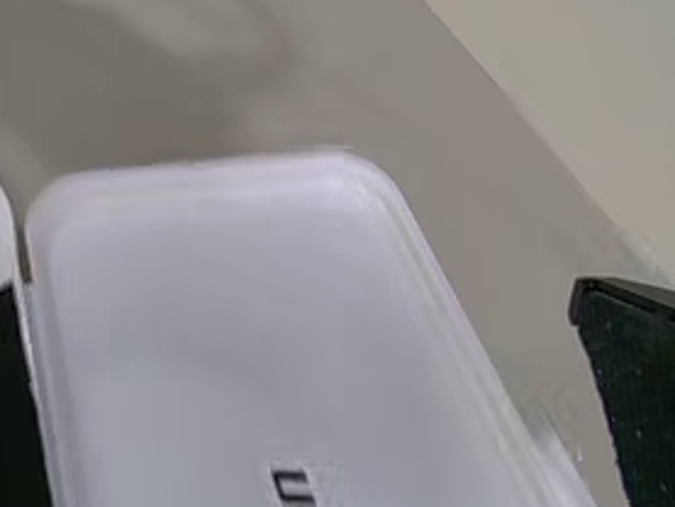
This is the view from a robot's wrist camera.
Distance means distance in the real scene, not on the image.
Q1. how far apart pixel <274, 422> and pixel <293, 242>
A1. They're about 4.8cm apart.

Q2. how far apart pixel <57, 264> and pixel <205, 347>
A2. They're about 3.4cm apart.

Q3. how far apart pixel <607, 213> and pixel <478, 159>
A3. They're about 4.0cm apart.

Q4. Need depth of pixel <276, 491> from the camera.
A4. About 16.7cm.

